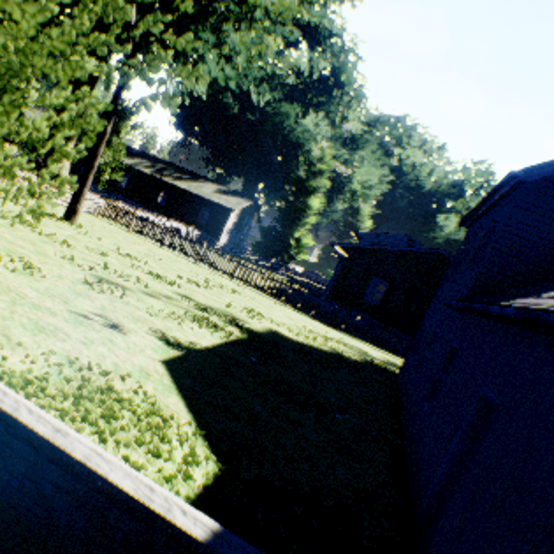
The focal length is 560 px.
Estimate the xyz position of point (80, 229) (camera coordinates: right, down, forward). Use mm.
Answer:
(-9155, -2186, 24671)

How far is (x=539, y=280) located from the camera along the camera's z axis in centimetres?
1505

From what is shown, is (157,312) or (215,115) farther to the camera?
(215,115)

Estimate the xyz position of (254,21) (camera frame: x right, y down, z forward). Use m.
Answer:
(-1.15, -10.90, 24.09)

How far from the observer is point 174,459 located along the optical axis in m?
6.85

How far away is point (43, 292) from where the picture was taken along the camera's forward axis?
37.5 ft

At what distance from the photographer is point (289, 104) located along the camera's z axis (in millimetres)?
69608

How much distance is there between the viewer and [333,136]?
75.3 metres

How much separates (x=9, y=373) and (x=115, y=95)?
20595 millimetres

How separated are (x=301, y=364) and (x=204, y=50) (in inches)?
768

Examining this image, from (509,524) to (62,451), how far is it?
4154mm

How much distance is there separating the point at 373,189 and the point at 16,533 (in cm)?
7253

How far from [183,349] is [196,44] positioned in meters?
9.45

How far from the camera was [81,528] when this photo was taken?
4291mm

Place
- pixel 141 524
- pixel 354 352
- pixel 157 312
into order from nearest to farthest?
pixel 141 524 < pixel 157 312 < pixel 354 352

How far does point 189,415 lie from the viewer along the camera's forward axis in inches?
341

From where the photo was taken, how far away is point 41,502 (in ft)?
14.3

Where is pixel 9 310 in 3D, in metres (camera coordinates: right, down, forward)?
(-4.77, 0.60, 9.30)

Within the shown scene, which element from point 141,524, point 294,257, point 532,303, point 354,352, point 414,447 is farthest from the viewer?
point 294,257

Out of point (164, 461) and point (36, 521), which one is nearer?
point (36, 521)

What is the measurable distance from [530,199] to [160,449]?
12.0 metres

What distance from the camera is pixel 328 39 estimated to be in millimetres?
52073

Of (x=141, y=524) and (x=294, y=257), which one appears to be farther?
(x=294, y=257)
